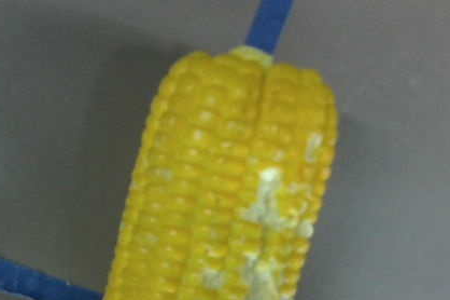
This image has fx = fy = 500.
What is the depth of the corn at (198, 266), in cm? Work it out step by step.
Physical size ≈ 4.8 cm
Edges: (118, 244), (294, 292)
Size in pixels = √((294 - 118)² + (292 - 244)²) = 182 px
Depth = focal length × physical size / size in pixels = 500 × 4.8 / 182 = 13.2 cm
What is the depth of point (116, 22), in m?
0.17
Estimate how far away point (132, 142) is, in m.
0.17
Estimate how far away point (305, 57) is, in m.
0.17
